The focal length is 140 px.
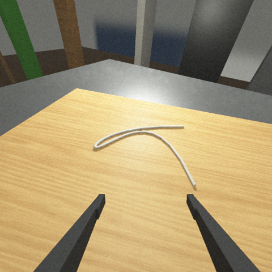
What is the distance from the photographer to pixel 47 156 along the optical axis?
0.25 m

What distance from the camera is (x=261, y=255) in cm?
15.5

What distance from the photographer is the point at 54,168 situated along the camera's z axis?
23.1cm

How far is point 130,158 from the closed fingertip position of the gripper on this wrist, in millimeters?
131

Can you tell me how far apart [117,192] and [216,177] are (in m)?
0.17

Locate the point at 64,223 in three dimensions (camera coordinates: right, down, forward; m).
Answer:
(-0.087, 0.107, 0.173)

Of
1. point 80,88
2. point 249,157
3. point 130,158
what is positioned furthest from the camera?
point 80,88

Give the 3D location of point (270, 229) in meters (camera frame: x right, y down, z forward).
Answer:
(0.183, 0.127, 0.177)

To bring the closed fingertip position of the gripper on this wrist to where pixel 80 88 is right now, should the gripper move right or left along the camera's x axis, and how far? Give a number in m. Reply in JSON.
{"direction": "left", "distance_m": 0.199}

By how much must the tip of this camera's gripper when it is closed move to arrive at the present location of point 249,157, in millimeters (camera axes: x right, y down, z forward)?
(234, -14, 150)

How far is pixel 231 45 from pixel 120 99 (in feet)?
4.95

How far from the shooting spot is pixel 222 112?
424 mm

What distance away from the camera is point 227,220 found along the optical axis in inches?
7.19

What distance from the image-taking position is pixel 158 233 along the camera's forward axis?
0.17m

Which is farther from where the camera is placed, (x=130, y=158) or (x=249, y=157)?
(x=249, y=157)

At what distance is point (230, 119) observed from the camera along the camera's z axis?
1.291 feet

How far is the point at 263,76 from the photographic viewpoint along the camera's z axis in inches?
77.96

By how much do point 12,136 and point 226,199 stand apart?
40.2 centimetres

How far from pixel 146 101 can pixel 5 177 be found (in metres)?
0.36

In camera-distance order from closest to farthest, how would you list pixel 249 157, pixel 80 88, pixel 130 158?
pixel 130 158 → pixel 249 157 → pixel 80 88

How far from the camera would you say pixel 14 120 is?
0.32m

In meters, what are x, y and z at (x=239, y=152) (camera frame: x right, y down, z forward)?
(0.228, 0.035, 0.288)

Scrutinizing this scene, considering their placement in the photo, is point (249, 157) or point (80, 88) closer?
point (249, 157)

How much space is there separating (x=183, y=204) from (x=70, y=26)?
2.09m

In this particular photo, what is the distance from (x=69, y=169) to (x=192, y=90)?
21.03 inches
